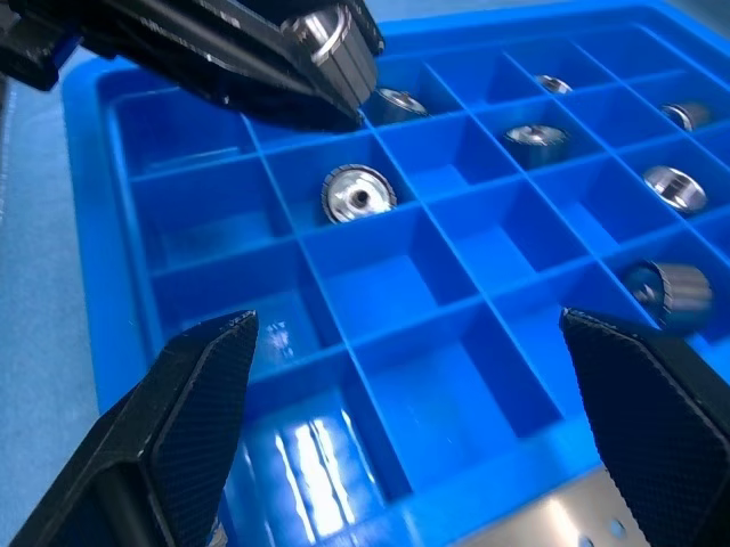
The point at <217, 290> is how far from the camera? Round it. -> It's roughly 18 cm from the lens.
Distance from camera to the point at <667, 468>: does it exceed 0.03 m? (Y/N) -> Y
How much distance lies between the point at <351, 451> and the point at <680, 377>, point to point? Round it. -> Straight line: 13 cm.
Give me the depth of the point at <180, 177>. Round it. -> About 19 cm from the camera.
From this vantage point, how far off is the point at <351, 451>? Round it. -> The camera is 17 cm from the point at <351, 451>.
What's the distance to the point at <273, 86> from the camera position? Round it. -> Close to 10 cm.
